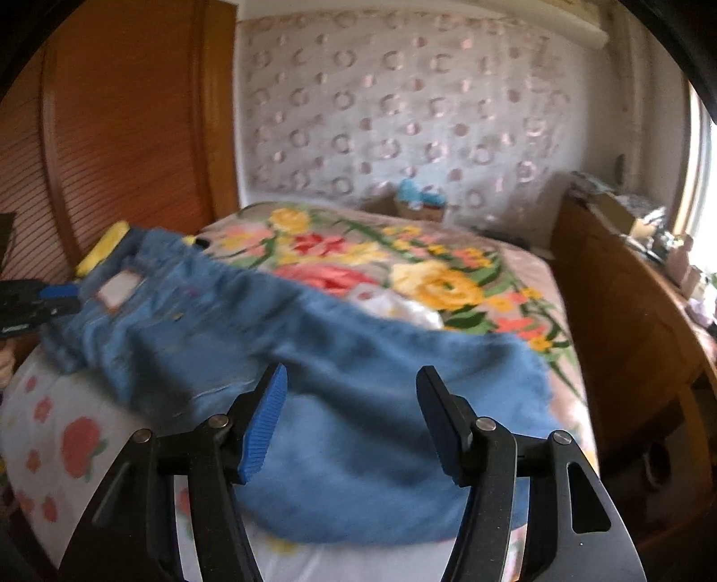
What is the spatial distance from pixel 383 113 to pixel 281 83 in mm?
769

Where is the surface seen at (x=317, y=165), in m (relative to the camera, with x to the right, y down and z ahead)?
(-0.236, -0.948, 1.830)

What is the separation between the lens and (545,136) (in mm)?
1210

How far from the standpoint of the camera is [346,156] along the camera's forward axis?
1743 mm

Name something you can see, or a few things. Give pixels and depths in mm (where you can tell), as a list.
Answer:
- pants (314, 381): 222 mm
- wooden wardrobe (135, 134)
- floral blanket (426, 278): 903 mm

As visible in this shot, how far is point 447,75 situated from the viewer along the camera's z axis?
1222 millimetres

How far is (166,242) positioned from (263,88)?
1909mm

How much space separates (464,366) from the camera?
0.246 m

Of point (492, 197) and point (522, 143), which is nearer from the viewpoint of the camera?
point (522, 143)

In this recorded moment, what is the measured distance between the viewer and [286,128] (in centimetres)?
169.8

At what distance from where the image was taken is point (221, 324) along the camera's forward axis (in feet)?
0.954

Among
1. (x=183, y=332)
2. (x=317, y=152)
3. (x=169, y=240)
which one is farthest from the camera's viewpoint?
(x=317, y=152)

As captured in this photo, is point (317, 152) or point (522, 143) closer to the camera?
point (522, 143)

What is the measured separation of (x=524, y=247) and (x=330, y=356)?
1880mm

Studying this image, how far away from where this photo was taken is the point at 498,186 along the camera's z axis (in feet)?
5.027

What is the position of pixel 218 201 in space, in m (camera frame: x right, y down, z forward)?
(-0.668, -0.484, 1.231)

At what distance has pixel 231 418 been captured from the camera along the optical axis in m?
0.074

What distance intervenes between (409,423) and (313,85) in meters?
2.010
